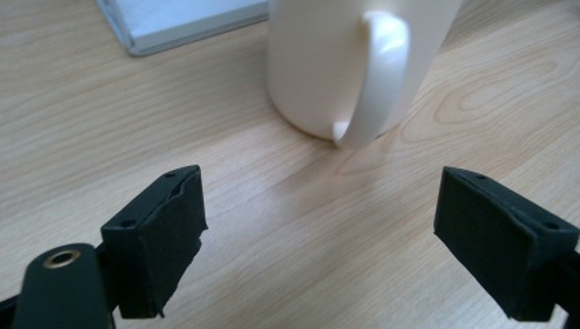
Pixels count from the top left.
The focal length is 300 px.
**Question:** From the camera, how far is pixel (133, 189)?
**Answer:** 14 cm

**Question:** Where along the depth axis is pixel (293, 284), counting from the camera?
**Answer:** 12 cm

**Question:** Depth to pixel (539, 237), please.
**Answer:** 6 cm

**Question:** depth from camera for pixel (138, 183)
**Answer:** 14 cm

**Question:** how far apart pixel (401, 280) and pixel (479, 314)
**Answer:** 3 cm

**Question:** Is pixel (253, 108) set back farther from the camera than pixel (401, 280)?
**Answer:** Yep

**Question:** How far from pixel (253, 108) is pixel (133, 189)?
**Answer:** 8 cm

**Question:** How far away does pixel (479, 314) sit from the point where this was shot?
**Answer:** 12 cm

